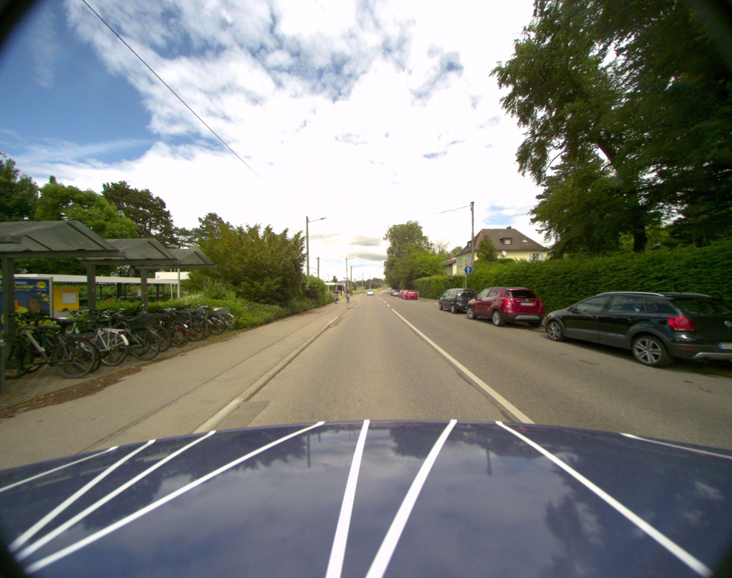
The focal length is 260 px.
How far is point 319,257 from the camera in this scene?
37672 millimetres

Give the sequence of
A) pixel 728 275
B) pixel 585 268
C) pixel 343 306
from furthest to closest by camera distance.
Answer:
pixel 343 306
pixel 585 268
pixel 728 275

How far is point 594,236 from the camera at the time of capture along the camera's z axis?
17183 millimetres

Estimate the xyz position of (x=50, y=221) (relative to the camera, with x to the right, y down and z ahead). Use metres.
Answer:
(-34.36, -7.68, 27.91)

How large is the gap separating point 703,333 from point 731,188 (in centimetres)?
1149

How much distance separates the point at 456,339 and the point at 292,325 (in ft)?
24.4

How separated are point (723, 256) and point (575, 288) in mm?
4560

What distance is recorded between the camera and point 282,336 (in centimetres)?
932

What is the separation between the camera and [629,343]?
5454 millimetres

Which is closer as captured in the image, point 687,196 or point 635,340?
point 635,340

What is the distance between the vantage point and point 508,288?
53.4 ft

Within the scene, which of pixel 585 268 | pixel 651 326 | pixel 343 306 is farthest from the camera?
pixel 343 306

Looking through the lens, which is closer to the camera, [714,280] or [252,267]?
[714,280]

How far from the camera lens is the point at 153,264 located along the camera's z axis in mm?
6383

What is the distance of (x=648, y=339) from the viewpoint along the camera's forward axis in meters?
5.07

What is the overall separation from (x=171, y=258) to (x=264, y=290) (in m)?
6.08

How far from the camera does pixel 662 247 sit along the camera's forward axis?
4006cm

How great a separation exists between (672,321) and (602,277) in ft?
21.1

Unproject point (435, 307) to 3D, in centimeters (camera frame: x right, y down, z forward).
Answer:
(597, 139, 2275)

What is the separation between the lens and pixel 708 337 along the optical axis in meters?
4.56

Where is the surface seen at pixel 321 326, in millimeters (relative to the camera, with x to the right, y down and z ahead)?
(-2064, 1574, 11542)

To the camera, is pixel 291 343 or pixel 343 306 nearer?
pixel 291 343

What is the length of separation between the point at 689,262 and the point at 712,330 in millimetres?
4752
